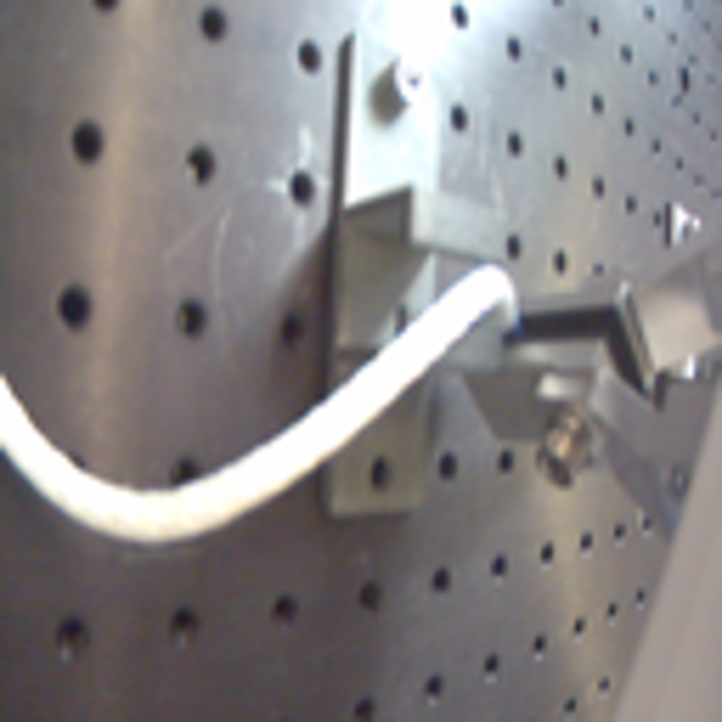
**Say the depth of the point at (121, 595).**
10.6 cm

**What's the z-distance of the point at (290, 696) from the camera?**
12.9 cm

**what depth is the point at (358, 81) at**
13.2 cm

**Depth reading at the point at (273, 437)?**
12.6 cm

**How far from the camera would you say the point at (200, 448) is?**
11.6 cm

**Quick one: depth of the point at (420, 217)?**
11.3 cm

**How far away does the point at (375, 245) sit from the point where this was shot?**
13.5 cm

**For the log: distance between the point at (200, 448) and the point at (420, 217)?**
5.5 cm

